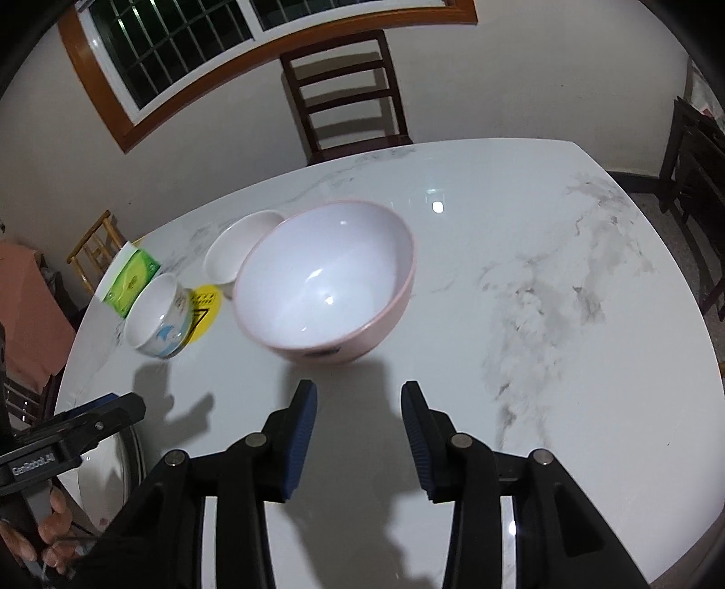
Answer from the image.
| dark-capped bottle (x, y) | not found |
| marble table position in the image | (544, 272) |
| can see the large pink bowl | yes |
